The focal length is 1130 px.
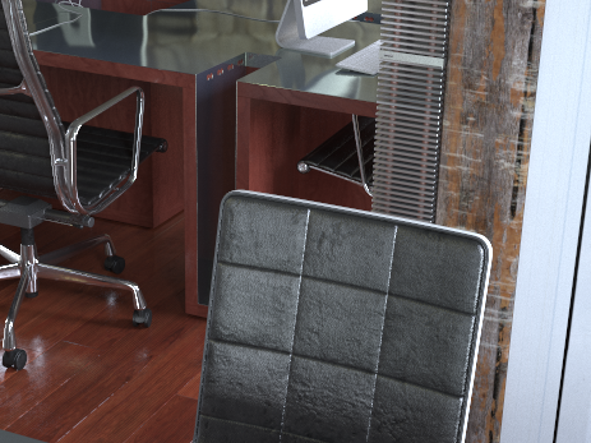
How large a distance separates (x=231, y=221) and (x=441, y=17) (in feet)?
1.55

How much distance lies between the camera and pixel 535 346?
1.96 m

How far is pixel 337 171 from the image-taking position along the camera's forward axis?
3.17 metres

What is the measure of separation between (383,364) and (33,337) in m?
1.77

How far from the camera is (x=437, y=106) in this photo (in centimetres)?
189

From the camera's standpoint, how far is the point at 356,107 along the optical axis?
114 inches

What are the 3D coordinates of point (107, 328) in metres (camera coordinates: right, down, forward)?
(-0.53, 0.30, 3.28)

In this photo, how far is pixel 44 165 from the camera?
9.72 feet

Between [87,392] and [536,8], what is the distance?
1695 mm

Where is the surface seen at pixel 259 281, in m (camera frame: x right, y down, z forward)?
(-0.05, 0.09, 1.74)

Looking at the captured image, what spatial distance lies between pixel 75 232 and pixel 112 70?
0.90m

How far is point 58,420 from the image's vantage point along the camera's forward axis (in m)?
2.83

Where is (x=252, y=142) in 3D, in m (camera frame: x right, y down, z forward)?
(-0.12, -0.22, 3.08)

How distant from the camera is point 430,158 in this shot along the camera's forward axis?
74.9 inches

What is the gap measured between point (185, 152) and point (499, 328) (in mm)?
1420

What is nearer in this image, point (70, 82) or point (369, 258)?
point (369, 258)

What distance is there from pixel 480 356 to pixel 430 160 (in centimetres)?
37

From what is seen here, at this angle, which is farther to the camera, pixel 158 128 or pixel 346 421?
pixel 158 128

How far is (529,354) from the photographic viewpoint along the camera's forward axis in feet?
6.47

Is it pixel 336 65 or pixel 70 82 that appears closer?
pixel 336 65

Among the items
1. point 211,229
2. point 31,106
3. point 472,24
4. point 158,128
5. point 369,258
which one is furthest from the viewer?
point 158,128

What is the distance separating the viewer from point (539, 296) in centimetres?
193

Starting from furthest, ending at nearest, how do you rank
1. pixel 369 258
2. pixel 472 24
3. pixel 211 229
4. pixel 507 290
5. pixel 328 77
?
pixel 211 229 > pixel 328 77 > pixel 507 290 > pixel 472 24 > pixel 369 258
